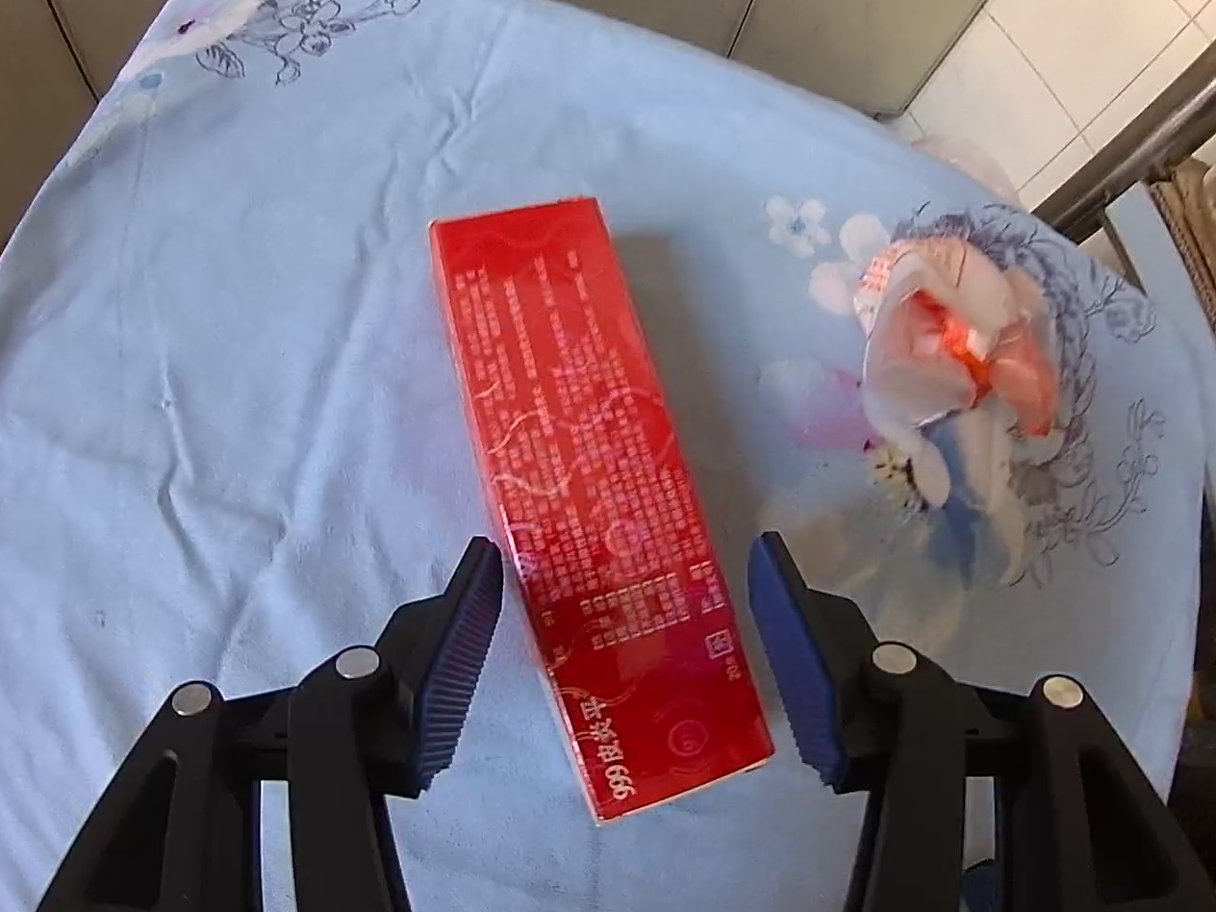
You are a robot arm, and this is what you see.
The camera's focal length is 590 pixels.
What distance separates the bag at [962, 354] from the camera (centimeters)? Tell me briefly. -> Its depth is about 14.7 centimetres.
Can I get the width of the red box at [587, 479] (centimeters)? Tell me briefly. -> About 4.0 centimetres, judging by the image.
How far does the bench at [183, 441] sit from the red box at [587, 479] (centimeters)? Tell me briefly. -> Roughly 10.6 centimetres.
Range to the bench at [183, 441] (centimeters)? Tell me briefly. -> It's about 12.0 centimetres away.
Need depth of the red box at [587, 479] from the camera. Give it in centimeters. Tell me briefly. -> About 11.7 centimetres from the camera.
